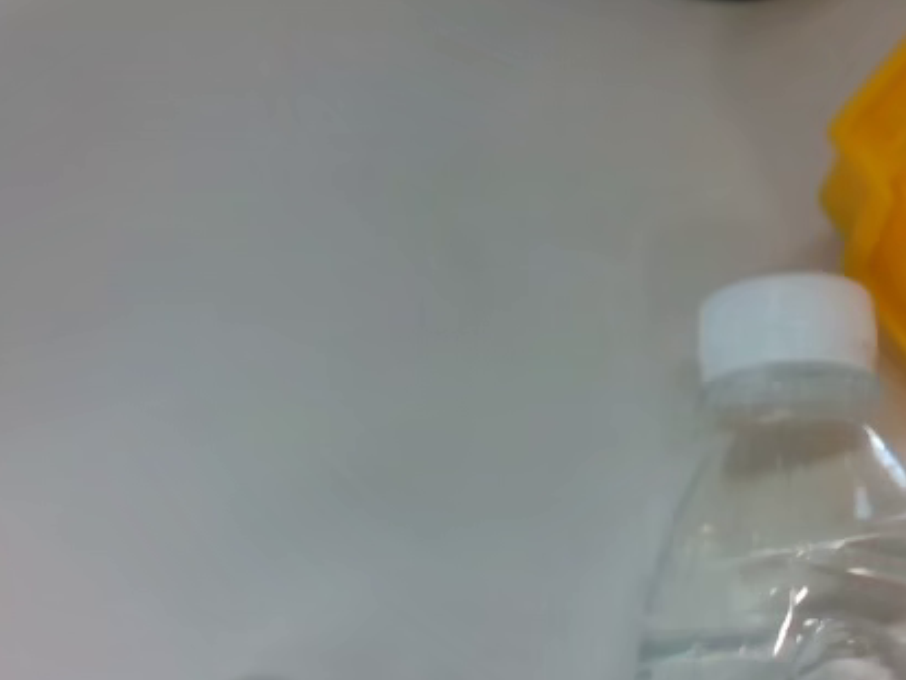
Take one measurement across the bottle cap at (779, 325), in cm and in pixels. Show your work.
Real size ≈ 3.2 cm
Edge pixels: (701, 331), (874, 319)
Size in the image = √((874 − 701)² + (331 − 319)²) = 173 px
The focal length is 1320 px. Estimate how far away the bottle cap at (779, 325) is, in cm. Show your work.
Depth = focal length × real size ÷ size in the image = 1320 × 3.2 ÷ 173 = 24.4 cm
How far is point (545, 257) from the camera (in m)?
0.278
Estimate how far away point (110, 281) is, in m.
0.274
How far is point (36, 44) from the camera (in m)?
0.287
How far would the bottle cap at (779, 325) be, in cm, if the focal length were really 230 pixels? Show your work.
Depth = focal length × real size ÷ size in the image = 230 × 3.2 ÷ 173 = 4.3 cm
